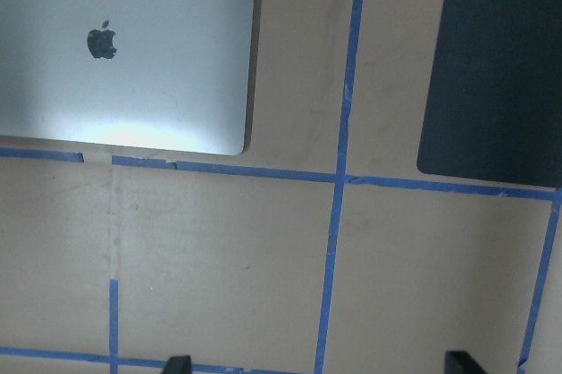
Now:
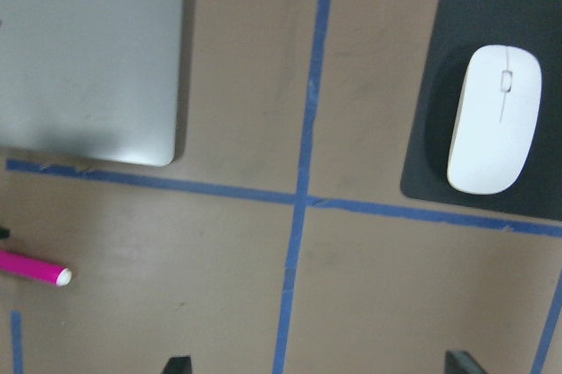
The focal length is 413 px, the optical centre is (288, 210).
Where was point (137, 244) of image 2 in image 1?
[212, 219]
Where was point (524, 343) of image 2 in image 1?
[523, 287]
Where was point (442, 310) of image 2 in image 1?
[455, 262]
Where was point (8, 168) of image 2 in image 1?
[113, 162]
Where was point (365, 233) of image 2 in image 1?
[392, 203]
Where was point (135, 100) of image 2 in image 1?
[212, 106]
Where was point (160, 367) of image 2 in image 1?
[230, 320]
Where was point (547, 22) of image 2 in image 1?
[523, 34]
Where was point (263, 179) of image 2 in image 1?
[310, 164]
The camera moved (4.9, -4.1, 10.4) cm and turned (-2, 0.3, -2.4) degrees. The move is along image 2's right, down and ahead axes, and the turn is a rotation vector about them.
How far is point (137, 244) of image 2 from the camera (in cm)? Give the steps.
In image 1: (212, 219)
Lens distortion: small
Corrected for the turn = (212, 219) rotated by (2, -0.3, 2.4) degrees = (210, 201)
Disparity in x = 210 − 137 = 73 px
Pixels from centre = 210 − 288 = -78 px
Depth = (focal length × move right − pixels from centre × move ahead) / disparity = (413 × 4.9 − (-78) × 10.4) / 73 = (2023.7 − (-811.2)) / 73 = 2834.9 / 73 = 38.8 cm
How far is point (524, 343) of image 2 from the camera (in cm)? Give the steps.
In image 1: (523, 287)
Lens distortion: small
Corrected for the turn = (523, 287) rotated by (2, -0.3, 2.4) degrees = (516, 282)
Disparity in y = 282 − 343 = -61 px
Pixels from centre = 282 − 210 = 72 px
Depth = (focal length × move down − pixels from centre × move ahead) / disparity = (413 × (-4.1) − 72 × 10.4) / (-61) = (-1693.3 − 748.8) / (-61) = -2442.1 / (-61) = 40.0 cm
